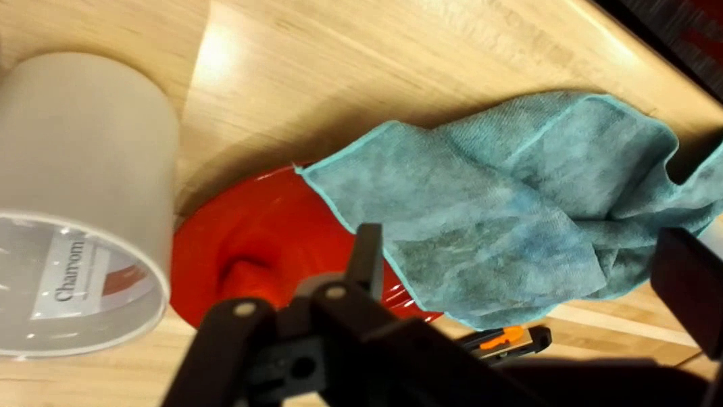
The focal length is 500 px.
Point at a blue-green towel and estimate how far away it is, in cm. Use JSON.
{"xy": [494, 216], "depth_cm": 35.7}
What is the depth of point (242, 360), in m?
0.09
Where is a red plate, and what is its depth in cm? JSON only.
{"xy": [315, 216], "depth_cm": 37.0}
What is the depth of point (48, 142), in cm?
19.6
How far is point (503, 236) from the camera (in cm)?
38.4
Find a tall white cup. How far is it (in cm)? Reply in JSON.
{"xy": [82, 142], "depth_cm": 20.3}
